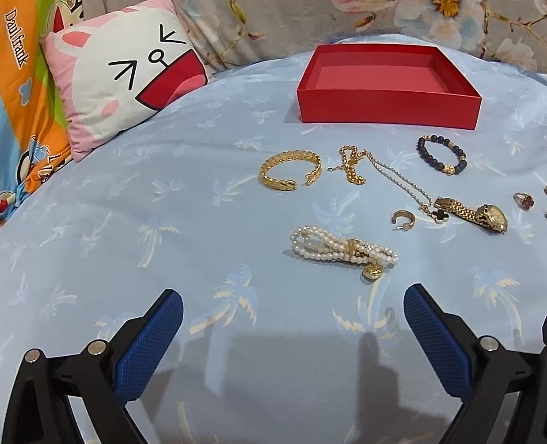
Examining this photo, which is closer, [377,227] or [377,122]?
[377,227]

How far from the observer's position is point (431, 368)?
0.110m

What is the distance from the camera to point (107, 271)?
20.1 cm

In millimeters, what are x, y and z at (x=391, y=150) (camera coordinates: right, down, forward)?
(124, -75, 261)

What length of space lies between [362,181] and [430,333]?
0.545 feet

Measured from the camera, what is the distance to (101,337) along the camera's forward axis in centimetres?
15.5

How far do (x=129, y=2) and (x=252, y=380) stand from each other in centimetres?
86.3

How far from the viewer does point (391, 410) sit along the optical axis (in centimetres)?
10.0

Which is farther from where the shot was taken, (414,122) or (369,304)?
(414,122)

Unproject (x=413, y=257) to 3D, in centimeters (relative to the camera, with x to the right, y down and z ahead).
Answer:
(9.2, 2.5, 16.2)

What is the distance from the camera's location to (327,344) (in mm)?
135

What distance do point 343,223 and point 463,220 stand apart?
0.099 metres

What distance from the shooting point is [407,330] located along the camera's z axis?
129 mm

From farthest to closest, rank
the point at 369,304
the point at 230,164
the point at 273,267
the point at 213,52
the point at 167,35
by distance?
the point at 213,52
the point at 167,35
the point at 230,164
the point at 273,267
the point at 369,304

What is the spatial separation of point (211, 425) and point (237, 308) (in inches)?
2.95

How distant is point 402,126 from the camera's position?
0.297 metres

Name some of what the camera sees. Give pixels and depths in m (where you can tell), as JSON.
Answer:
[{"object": "pearl bracelet", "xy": [342, 251]}, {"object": "open red box", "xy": [388, 103], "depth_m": 0.287}, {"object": "gold chain necklace", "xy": [406, 185]}, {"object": "gold cuff", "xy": [290, 172], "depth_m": 0.259}, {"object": "dark bead bracelet", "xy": [442, 154]}, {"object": "cartoon cushion", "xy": [123, 68], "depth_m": 0.422}]

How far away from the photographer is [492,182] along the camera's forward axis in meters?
0.197
